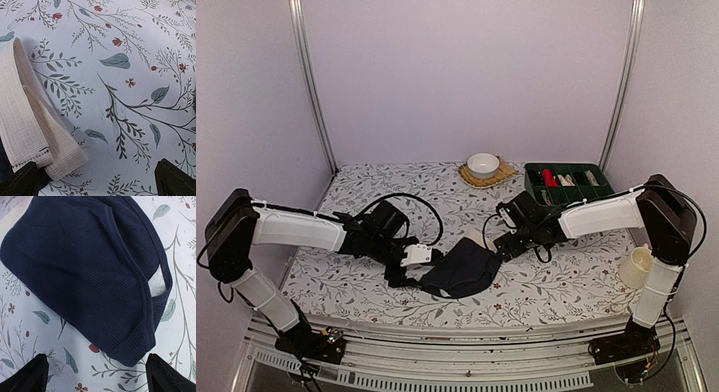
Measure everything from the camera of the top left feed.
gripper to the cream waistband at (16,120): go left or go right? Reply in plain English.
Should be left.
Up or down, going by the wrist camera, to point the end effector at the cream waistband at (16,120)? Reply in plain English.
Looks like up.
Along the gripper's forward direction, how far do the fingertips have left to the cream waistband at (16,120) in millimetres? Reply in plain English.
16 millimeters more.
